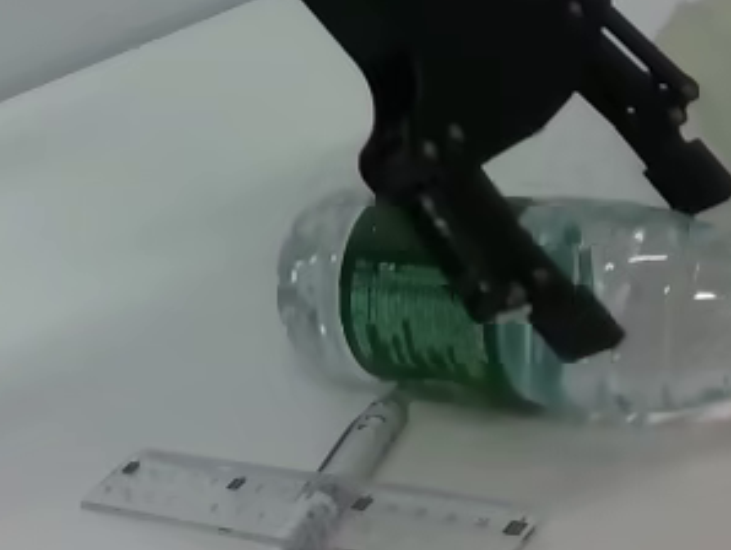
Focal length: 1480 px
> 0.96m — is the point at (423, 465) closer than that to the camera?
yes
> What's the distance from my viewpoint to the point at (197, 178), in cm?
67.2cm
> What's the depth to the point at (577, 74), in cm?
36.9cm
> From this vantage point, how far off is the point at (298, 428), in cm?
46.7cm
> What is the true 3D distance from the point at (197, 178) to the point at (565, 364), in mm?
295mm
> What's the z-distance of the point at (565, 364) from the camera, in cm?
41.7cm
